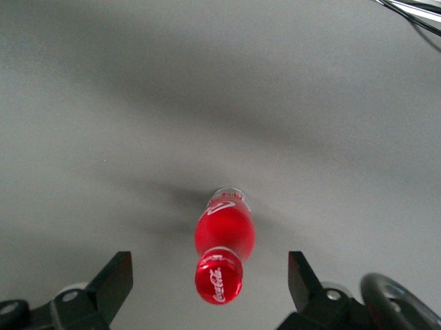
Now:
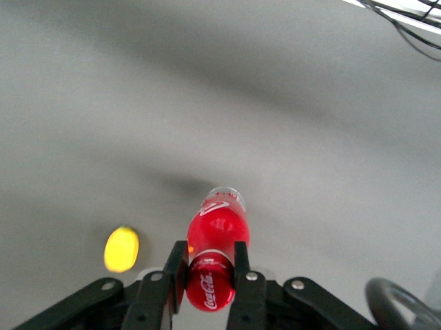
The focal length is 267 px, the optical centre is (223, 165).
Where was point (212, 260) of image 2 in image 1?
moved
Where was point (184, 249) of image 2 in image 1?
on the gripper
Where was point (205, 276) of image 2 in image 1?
moved
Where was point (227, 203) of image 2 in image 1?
moved
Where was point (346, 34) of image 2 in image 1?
[344, 36]
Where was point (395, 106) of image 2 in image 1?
[417, 129]
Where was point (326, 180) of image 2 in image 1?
[330, 235]
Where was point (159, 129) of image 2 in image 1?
[95, 174]
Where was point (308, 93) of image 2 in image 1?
[297, 117]
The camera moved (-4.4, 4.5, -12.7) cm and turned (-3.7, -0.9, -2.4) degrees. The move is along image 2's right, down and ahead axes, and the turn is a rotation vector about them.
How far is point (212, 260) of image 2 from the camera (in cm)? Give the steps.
In image 1: it moved, so can't triangulate
Depth by eye ≈ 13.5 cm
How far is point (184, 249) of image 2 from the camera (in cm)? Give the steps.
In image 1: it moves with the camera, so can't triangulate
Depth by eye ≈ 14.2 cm
